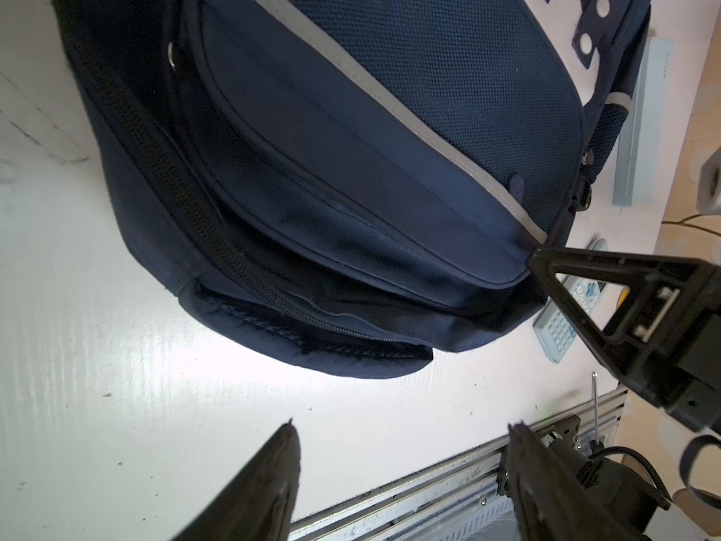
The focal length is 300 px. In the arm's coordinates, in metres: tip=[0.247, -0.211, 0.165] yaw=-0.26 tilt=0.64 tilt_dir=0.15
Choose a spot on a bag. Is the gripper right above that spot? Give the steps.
Bag: at (348, 154)
Where the gripper would land: (299, 326)
Error right in the picture ≈ 0.022 m
Error up in the picture ≈ 0.090 m
Picture right, in the arm's axes = (cos(yaw), sin(yaw)) = (cos(-0.26), sin(-0.26)) = (0.966, -0.257)
Picture up, in the arm's axes = (-sin(yaw), cos(yaw)) = (0.257, 0.966)
Move = error right × picture right + error up × picture up = 0.022 × (0.966, -0.257) + 0.090 × (0.257, 0.966) = (0.044, 0.081) m
Target = tip + move = (0.247, -0.211) + (0.044, 0.081) = (0.291, -0.130) m
Length of the move = √(0.044² + 0.081²) = 0.092 m
Lined up (within 0.02 m)? 0.092 ≥ 0.02, so no
